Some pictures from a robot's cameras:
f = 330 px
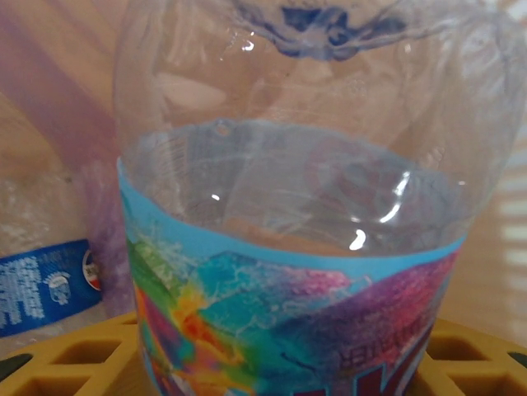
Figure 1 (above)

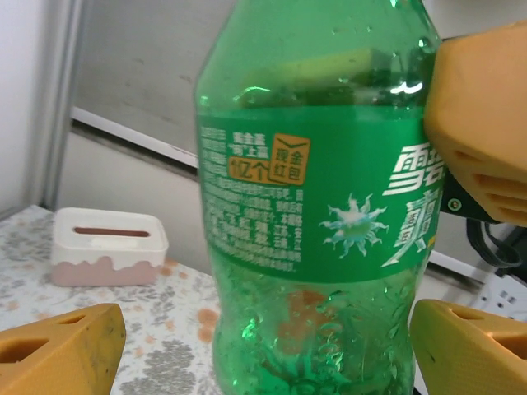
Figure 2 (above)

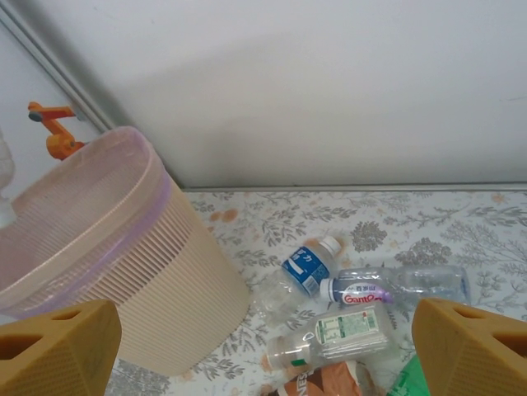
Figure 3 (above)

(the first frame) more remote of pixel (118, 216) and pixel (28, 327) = pixel (118, 216)
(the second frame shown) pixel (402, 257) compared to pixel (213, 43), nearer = pixel (402, 257)
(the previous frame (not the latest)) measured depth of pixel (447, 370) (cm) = 8
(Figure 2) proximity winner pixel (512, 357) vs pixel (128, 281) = pixel (512, 357)
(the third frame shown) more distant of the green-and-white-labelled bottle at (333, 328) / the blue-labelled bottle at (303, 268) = blue-labelled bottle
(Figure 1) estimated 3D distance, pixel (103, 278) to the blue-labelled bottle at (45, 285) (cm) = 4
